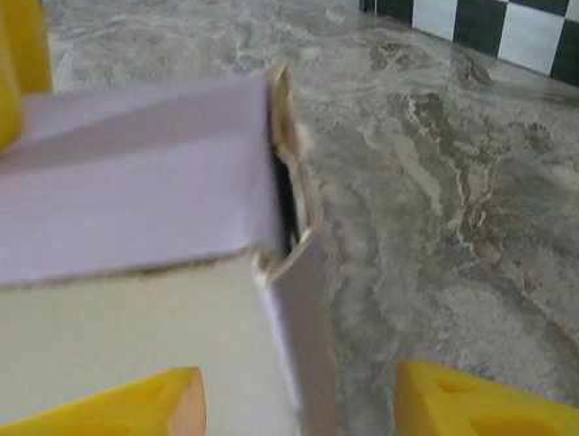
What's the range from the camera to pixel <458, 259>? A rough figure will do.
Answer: Maybe 23cm.
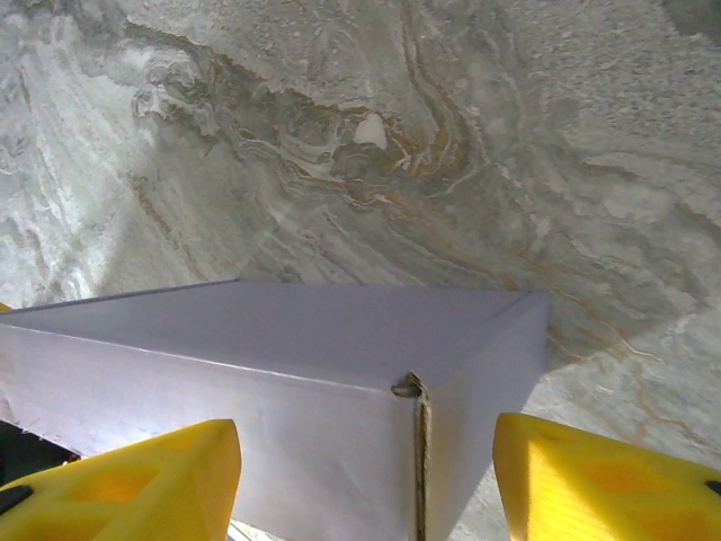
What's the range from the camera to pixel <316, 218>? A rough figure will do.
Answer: Maybe 27cm.
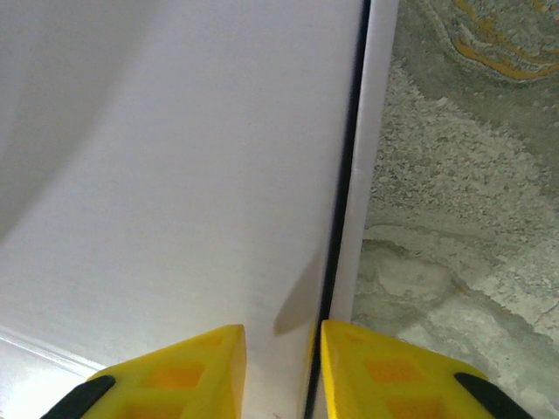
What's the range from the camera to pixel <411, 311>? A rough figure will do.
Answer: Maybe 13cm.
